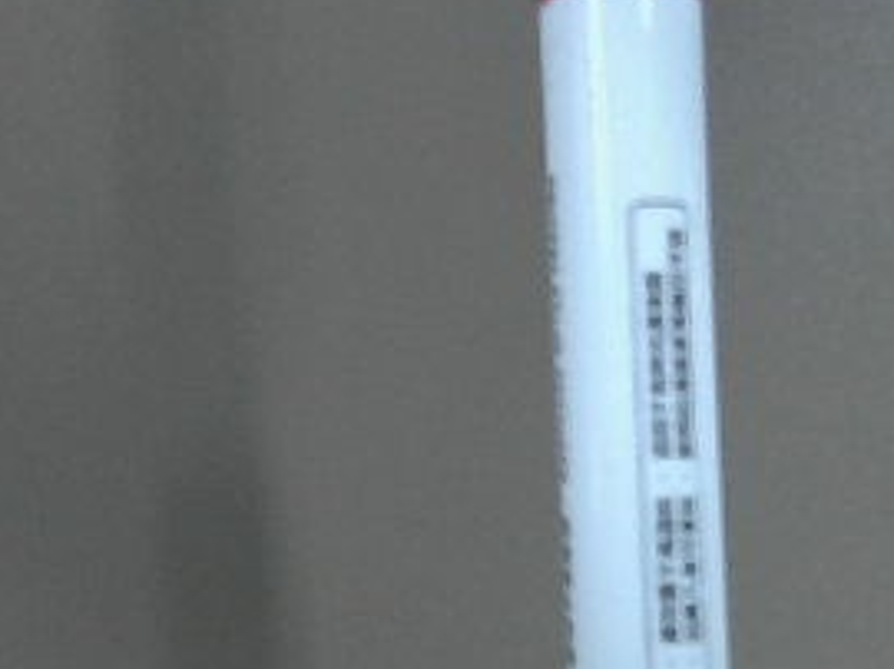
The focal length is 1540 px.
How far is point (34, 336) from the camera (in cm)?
24.2
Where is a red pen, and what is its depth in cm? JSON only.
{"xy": [637, 495], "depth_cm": 13.3}
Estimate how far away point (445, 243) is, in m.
0.25
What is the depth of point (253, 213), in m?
0.25
